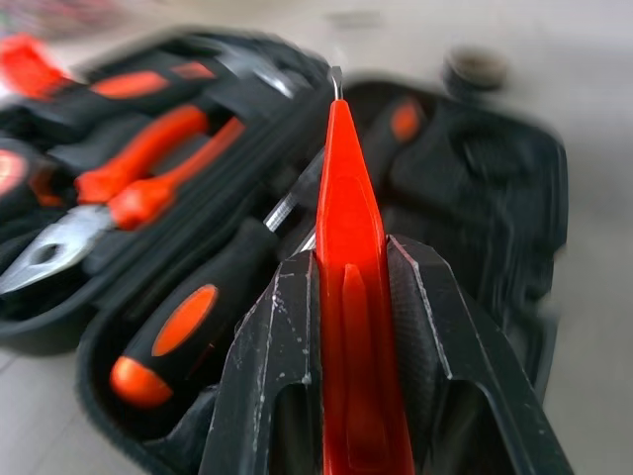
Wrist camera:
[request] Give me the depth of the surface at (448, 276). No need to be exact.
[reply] 3 inches
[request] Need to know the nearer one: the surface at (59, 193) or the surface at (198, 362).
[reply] the surface at (198, 362)
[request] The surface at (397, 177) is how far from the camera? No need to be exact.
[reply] 8 inches
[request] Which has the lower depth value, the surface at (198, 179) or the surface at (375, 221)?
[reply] the surface at (375, 221)
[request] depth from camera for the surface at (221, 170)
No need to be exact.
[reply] 7 inches
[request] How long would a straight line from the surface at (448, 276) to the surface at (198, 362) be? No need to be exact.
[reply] 4 inches
